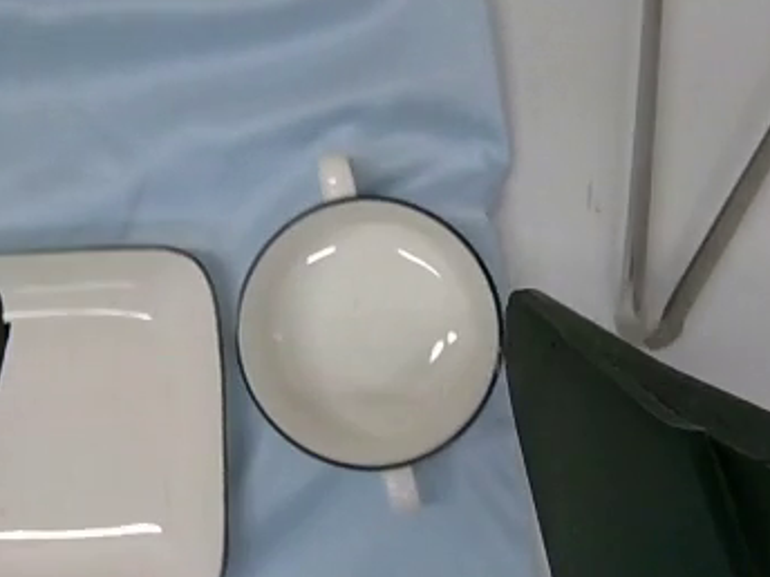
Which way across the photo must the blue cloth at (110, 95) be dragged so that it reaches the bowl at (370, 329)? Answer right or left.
right
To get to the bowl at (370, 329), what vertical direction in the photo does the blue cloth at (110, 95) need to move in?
down
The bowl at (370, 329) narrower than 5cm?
nope
